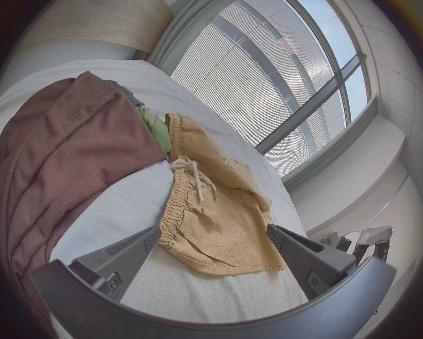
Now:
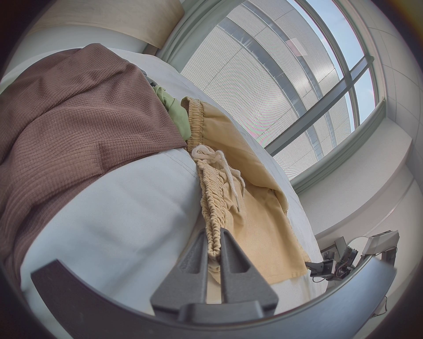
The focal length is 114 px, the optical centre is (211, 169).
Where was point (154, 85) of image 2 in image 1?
[139, 105]
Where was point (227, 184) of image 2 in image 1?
[195, 191]
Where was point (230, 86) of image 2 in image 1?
[222, 85]
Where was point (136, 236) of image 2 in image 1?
[128, 225]
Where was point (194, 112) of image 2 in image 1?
[174, 127]
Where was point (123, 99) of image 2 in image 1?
[114, 128]
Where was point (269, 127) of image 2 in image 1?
[262, 124]
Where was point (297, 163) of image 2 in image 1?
[291, 159]
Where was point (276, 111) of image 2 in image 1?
[269, 109]
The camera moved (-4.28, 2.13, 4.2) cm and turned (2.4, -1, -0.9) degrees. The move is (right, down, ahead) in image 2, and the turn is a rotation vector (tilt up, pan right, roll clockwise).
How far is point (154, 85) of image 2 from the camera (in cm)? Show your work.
Same point in image 1: (139, 105)
Lens distortion: too large to triangulate
Depth by eye ≈ 16.2 cm
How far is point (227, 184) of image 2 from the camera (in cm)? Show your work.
Same point in image 1: (195, 191)
Lens distortion: small
With the camera's turn undone = (195, 191) rotated by (-2.4, 1, 0.9) degrees = (197, 196)
Parallax in x = 197 − 227 = -30 px
Pixels from centre = 197 − 211 = -14 px
Depth = (focal length × move right − pixels from centre × move ahead) / parallax = (114 × (-4.28) − (-14) × 4.2) / (-30) = (-487.92 − (-58.8)) / (-30) = -429.12 / (-30) = 14.3 cm
